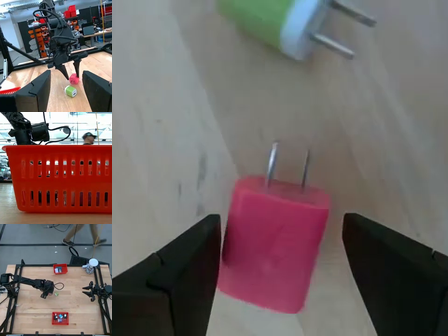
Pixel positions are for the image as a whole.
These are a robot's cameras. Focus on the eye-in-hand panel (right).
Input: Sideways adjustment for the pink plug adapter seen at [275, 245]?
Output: Left: 0.3cm.
